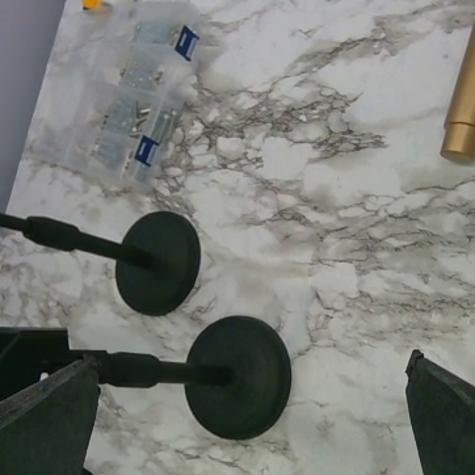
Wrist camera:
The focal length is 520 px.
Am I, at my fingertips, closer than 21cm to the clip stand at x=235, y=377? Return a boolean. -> False
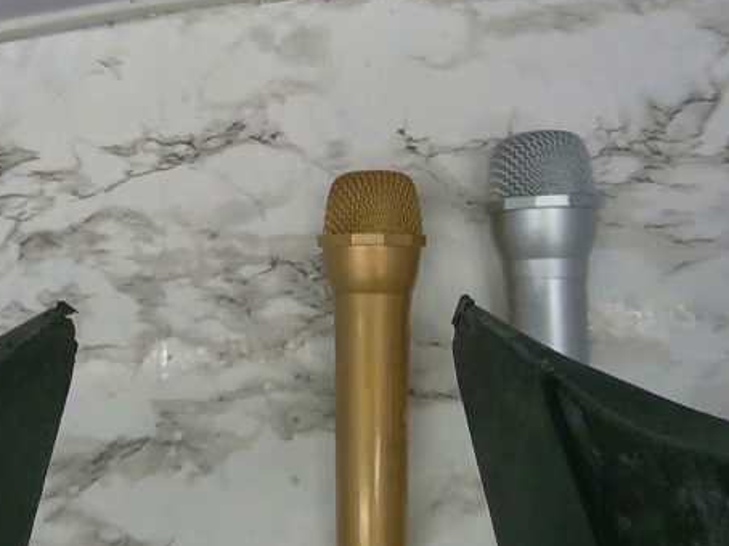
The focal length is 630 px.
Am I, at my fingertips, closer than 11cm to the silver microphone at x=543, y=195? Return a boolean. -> False
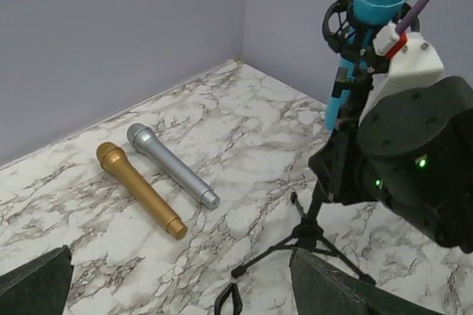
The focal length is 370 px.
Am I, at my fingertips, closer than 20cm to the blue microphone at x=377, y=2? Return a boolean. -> False
